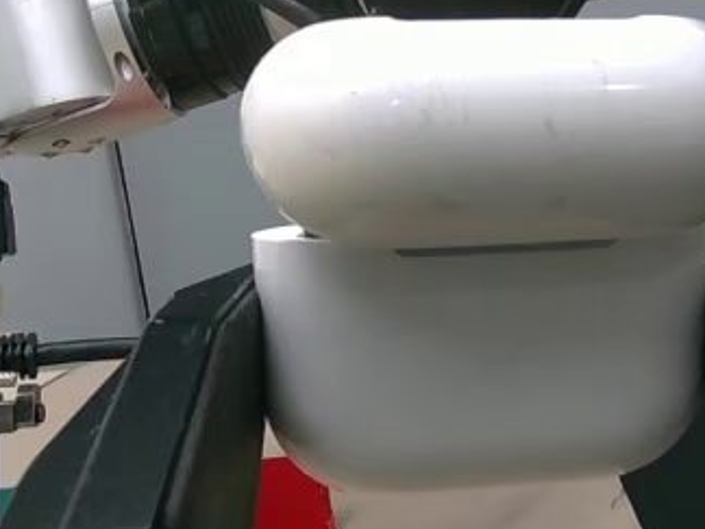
Quick one: depth of the point at (290, 397) in centimetres? Return JSON. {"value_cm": 9.0}
I'd like to know the distance between the point at (175, 475) and the point at (501, 447). In centimetres, please. Return JSON. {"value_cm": 4.0}
whether the point at (651, 408) is farther from the viewer than the point at (175, 475)
Return JSON. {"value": true}
What is the depth value of the point at (401, 162) in centimetres? Return JSON. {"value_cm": 7.3}
